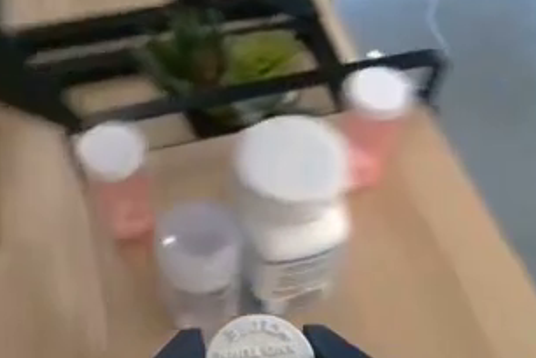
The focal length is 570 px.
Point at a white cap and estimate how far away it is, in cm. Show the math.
Location: (111, 148)
Endpoints: (82, 166), (142, 136)
Apparent size = √((142 − 82)² + (166 − 136)²) = 67 px
Actual size ≈ 2.7 cm
Distance = focal length × actual size ÷ apparent size = 570 × 2.7 ÷ 67 = 23.0 cm
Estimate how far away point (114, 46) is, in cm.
55.9
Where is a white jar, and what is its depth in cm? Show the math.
Location: (289, 158)
Endpoints: (241, 218), (347, 209)
Apparent size = √((347 − 241)² + (218 − 209)²) = 106 px
Actual size ≈ 4.0 cm
Distance = focal length × actual size ÷ apparent size = 570 × 4.0 ÷ 106 = 21.5 cm
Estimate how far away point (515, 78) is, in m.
1.732
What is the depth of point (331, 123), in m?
0.319
